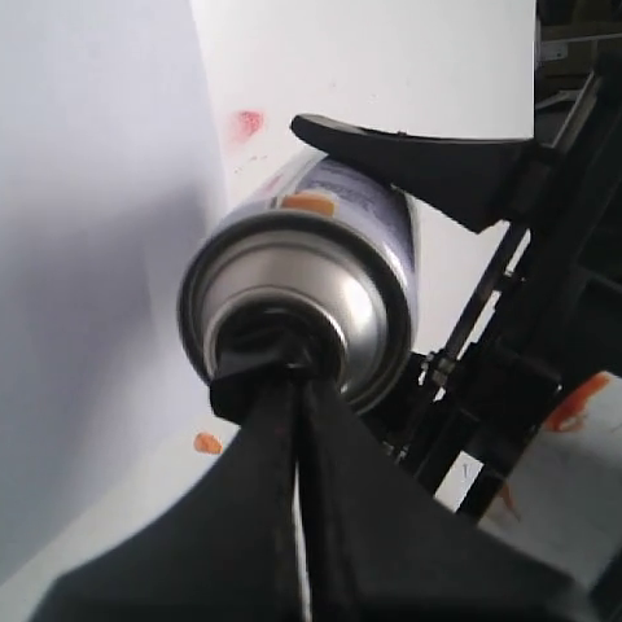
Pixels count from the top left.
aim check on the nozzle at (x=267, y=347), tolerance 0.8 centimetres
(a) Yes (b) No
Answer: (b)
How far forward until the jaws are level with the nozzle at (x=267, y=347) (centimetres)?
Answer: 0.8 centimetres
